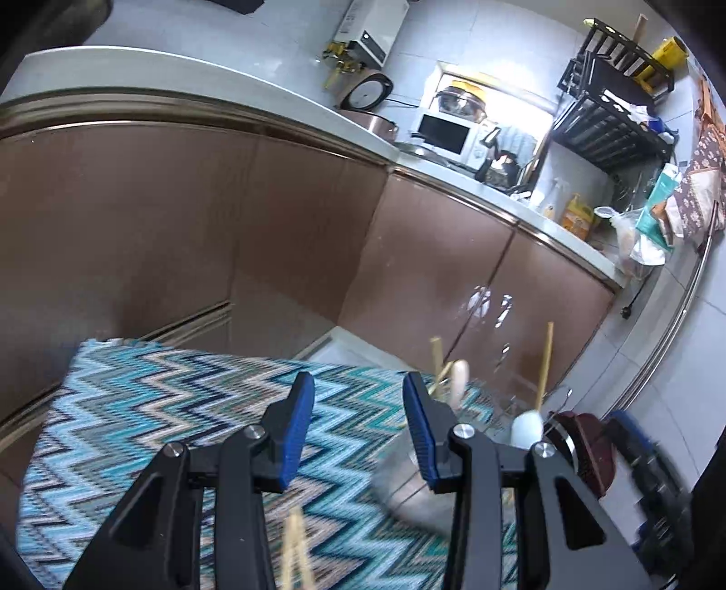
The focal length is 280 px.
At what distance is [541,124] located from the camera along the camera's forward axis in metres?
1.00

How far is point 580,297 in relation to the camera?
70.5cm

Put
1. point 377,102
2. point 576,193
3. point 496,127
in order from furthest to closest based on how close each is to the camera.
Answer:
point 377,102, point 576,193, point 496,127

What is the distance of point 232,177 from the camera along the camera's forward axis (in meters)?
0.35

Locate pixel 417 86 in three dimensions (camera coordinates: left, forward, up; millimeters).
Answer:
(-313, 1130, 1177)

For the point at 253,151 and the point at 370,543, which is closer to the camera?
the point at 370,543

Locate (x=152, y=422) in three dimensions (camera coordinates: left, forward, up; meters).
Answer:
(0.202, 0.198, -0.113)

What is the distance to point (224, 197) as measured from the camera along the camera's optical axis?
353 millimetres

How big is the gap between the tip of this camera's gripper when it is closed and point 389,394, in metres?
0.23

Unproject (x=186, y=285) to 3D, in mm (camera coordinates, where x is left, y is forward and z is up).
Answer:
(263, 365, 31)

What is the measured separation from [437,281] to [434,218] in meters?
0.21

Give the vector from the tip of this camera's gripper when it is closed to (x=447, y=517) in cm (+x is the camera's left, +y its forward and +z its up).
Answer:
(-7.5, 4.7, -14.4)

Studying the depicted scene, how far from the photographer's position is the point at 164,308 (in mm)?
340

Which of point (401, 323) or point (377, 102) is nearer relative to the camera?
point (401, 323)

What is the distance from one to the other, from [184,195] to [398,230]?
2.369ft

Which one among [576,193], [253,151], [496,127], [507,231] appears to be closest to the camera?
[253,151]

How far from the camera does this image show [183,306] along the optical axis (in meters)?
0.38

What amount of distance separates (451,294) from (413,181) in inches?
15.57

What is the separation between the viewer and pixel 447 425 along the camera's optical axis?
0.08 m

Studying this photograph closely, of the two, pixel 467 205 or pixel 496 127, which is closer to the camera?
pixel 467 205

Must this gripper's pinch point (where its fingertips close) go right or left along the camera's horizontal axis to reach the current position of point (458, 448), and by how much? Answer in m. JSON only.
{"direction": "right", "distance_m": 0.030}

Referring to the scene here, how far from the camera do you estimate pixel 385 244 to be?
0.94 m

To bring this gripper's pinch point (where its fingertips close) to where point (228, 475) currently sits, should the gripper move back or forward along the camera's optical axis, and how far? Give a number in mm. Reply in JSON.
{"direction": "back", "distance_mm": 73}

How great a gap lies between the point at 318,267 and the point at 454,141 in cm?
98.7

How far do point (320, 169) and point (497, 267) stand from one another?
2.005 ft

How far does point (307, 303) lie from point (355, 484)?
0.62 m

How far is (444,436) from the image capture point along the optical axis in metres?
0.08
